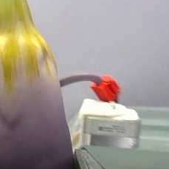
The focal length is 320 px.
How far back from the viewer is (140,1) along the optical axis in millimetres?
829

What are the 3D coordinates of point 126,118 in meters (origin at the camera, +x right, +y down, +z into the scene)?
(0.030, 0.026, 0.245)

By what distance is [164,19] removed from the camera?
2.838ft

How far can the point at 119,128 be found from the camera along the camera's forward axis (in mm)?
244

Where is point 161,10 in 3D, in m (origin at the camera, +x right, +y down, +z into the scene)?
(0.190, -0.184, 0.856)

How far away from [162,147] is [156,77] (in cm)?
32.7

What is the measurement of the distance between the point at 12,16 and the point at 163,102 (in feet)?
2.798

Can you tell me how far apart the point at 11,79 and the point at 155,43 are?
31.25 inches

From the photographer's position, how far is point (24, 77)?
114 millimetres

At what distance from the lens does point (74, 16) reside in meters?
0.779

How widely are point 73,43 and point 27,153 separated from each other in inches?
27.20

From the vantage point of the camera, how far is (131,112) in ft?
0.824

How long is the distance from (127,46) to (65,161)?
0.743 m

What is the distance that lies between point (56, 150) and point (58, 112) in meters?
0.014

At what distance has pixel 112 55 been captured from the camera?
32.95 inches

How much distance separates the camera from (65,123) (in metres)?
0.125

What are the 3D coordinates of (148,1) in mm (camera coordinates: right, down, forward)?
(153, -202, 837)

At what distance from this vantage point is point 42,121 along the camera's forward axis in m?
0.116
